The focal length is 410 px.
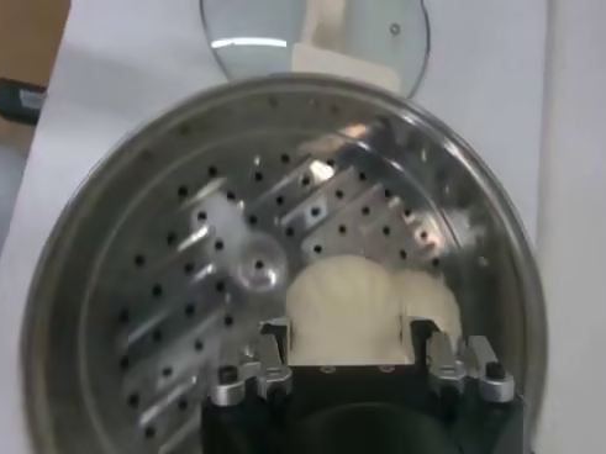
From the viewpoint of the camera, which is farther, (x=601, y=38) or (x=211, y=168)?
(x=601, y=38)

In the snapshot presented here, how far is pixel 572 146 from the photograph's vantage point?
49.5 centimetres

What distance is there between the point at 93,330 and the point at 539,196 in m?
0.50

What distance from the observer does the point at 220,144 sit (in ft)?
0.96

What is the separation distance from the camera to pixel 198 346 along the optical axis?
0.898ft

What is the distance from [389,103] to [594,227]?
355 mm

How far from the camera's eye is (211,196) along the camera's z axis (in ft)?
0.95

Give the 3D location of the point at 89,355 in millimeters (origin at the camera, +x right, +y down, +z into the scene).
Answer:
(-128, 77, 252)

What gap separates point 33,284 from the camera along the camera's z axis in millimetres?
199

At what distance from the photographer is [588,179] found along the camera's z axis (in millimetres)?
467

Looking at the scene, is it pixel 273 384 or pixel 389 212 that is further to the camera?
pixel 389 212

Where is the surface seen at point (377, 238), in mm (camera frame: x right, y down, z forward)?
(57, 9, 311)

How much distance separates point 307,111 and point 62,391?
0.22 metres

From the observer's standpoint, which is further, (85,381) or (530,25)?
(530,25)

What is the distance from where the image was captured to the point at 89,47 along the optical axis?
0.44 metres

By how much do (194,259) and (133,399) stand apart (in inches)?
3.66

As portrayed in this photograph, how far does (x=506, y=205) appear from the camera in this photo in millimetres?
257
